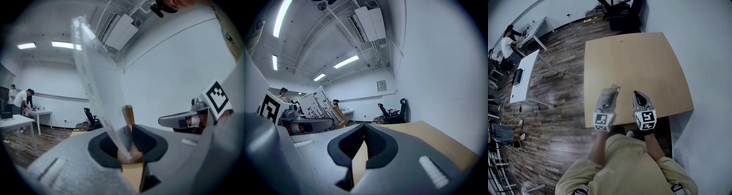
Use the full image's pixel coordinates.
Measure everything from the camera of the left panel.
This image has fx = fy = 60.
Q1. How much more depth does point x=73, y=127 have than point x=156, y=96?
[a] 29 cm
[b] 109 cm
[c] 56 cm
A1. b

Q2. How much more depth does point x=157, y=90 have than point x=170, y=80?
[a] 10 cm
[b] 29 cm
[c] 14 cm
[d] 20 cm
A2. c

Q3. How much more depth does point x=143, y=100 have than point x=157, y=123?
[a] 54 cm
[b] 24 cm
[c] 36 cm
A3. b

Q4. Report the depth value at point x=138, y=114.
[a] 66 cm
[b] 46 cm
[c] 32 cm
[d] 95 cm
A4. d

Q5. Point x=143, y=100 to point x=170, y=80, how far?
[a] 26 cm
[b] 48 cm
A5. b

